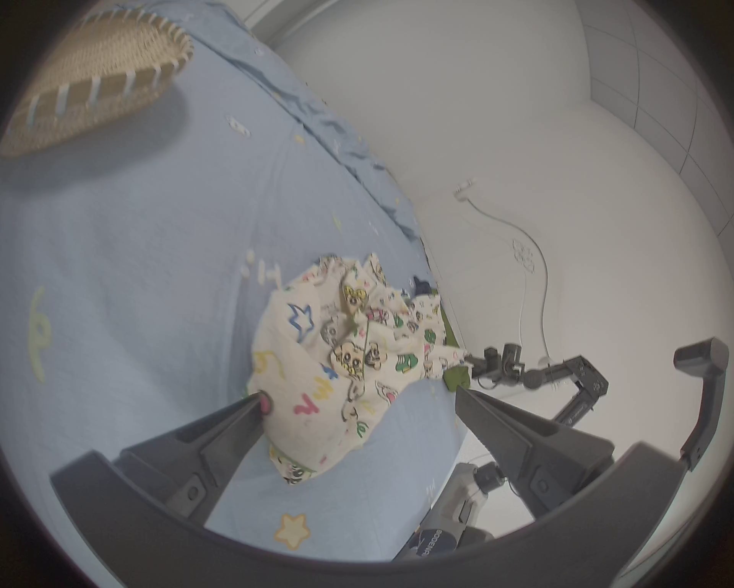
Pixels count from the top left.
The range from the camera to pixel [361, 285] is 25.6 cm.
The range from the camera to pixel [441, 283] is 118.3 cm.
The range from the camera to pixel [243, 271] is 16.8 cm.
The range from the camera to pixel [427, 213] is 140.1 cm.
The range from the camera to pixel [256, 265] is 18.3 cm.
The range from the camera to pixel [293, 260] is 23.3 cm.
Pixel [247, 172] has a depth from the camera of 21.1 cm.
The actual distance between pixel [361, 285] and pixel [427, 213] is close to 137.6 cm.
